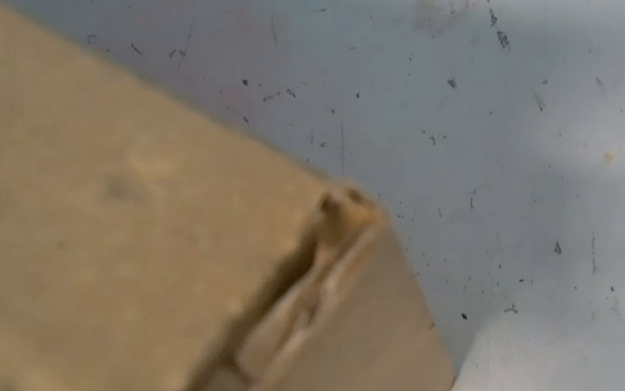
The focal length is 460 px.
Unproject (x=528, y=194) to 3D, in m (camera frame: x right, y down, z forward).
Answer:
(0.098, -0.001, 0.193)

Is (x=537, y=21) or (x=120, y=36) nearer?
(x=537, y=21)

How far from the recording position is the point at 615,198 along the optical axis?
0.586 feet

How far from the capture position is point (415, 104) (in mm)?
227

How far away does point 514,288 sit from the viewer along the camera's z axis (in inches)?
7.16

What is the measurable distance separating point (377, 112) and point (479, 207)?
69 mm

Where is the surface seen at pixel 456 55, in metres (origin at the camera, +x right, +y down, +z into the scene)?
(0.074, -0.065, 0.228)

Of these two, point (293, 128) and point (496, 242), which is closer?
point (496, 242)

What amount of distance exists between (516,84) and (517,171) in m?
0.042

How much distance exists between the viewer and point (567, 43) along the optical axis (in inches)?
8.27

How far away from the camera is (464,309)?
0.187 meters

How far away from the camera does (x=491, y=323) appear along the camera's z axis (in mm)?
180

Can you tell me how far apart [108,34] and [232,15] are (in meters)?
0.074

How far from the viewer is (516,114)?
0.207 meters

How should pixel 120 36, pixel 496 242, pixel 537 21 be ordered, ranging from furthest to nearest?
pixel 120 36
pixel 537 21
pixel 496 242

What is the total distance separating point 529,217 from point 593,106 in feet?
0.194

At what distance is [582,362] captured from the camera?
0.162 meters

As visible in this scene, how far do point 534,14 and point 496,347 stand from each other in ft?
0.507

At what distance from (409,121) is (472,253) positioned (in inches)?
2.74

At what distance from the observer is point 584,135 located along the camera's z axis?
0.632 feet

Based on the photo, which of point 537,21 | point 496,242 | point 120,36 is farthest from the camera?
point 120,36

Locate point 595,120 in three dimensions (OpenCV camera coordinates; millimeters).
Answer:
(130, -33, 193)

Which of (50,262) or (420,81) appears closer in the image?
(50,262)
